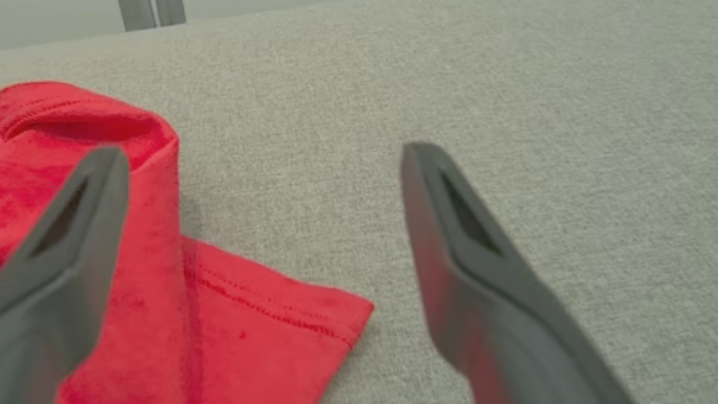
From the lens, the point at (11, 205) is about 267 millimeters away.
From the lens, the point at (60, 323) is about 78 millimeters away.
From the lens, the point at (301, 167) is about 323 millimeters away.
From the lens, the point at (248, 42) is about 443 millimeters away.
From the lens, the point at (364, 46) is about 427 millimeters away.
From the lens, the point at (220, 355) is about 239 millimeters away.
